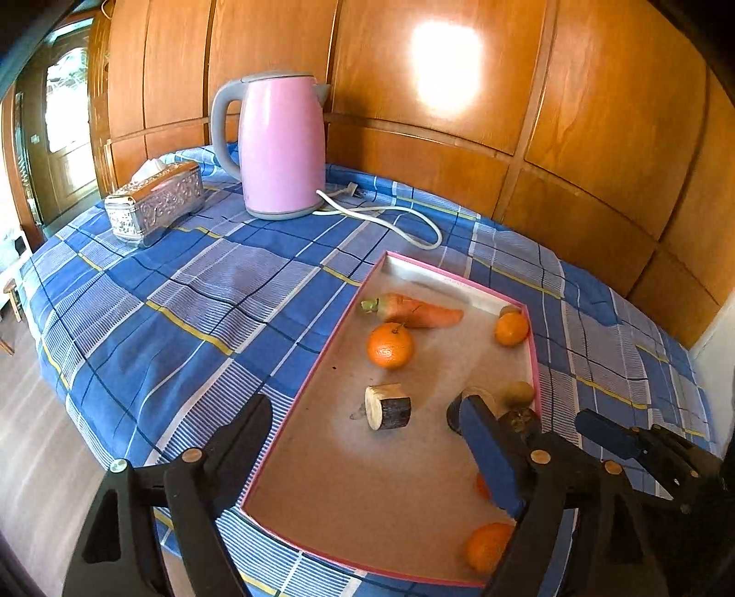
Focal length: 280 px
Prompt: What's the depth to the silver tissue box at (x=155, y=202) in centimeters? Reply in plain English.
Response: 32.8 cm.

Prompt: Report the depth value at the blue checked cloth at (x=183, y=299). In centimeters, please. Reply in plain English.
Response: The depth is 27.1 cm.

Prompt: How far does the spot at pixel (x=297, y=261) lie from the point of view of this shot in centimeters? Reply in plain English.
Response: Approximately 33.6 cm.

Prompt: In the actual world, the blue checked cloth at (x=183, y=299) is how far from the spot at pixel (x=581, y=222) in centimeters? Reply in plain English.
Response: approx 66.3 cm

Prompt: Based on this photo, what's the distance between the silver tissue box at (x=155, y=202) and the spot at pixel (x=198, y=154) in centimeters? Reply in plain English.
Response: ~37.6 cm

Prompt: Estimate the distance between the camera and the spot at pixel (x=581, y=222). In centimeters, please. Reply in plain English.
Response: I'd estimate 40.6 cm.

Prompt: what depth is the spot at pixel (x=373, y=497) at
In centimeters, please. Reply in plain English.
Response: 16.2 cm or so.

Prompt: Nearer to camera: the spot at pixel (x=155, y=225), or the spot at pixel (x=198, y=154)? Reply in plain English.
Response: The spot at pixel (x=155, y=225) is nearer.

